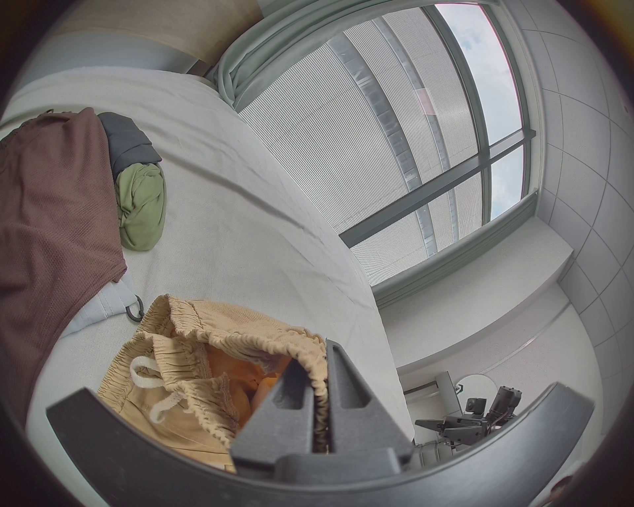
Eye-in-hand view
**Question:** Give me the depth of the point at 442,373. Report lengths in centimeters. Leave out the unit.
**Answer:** 149.3

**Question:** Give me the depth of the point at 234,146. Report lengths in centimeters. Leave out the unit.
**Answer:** 54.5

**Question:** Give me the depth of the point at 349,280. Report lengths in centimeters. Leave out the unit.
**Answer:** 96.6

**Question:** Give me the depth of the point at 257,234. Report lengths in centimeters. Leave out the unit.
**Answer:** 42.9

